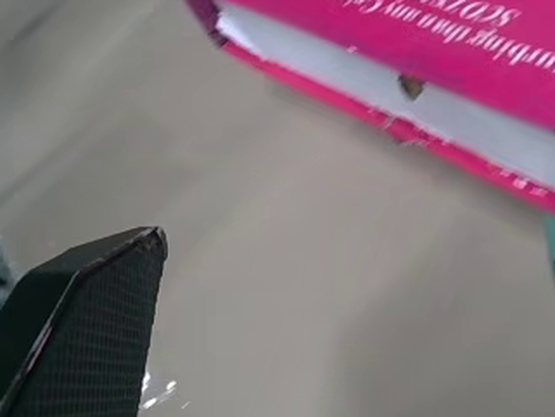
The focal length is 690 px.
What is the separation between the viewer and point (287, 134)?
0.225m

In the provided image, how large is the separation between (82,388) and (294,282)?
11.8cm

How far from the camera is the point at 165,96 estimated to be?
26.9 cm

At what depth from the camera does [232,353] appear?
7.28 inches

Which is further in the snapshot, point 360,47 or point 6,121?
point 6,121

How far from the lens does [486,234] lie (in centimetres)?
16.9

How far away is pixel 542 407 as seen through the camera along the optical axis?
0.140 m

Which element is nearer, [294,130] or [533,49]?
[533,49]

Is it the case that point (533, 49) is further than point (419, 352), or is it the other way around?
point (419, 352)

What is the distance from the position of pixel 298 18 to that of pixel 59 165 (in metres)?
0.146

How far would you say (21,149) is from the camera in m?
0.293

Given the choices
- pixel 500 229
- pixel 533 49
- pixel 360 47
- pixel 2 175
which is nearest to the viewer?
pixel 533 49

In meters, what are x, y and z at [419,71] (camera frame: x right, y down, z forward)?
(0.029, -0.027, 0.133)

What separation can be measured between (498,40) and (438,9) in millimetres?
19

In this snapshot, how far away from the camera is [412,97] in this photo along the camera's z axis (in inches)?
5.96

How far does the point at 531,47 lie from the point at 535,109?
16 mm

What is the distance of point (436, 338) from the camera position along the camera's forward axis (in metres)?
0.160

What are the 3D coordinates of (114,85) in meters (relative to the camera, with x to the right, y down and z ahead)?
(-0.067, -0.052, 0.290)

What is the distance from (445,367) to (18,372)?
112 millimetres

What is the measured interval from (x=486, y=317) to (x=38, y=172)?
19.2cm

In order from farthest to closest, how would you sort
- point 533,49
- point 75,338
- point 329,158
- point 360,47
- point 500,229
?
point 329,158, point 500,229, point 360,47, point 533,49, point 75,338

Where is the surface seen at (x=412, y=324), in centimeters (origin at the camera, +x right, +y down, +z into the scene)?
(3.3, 2.8, 16.5)

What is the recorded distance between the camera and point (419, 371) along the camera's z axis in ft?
0.516
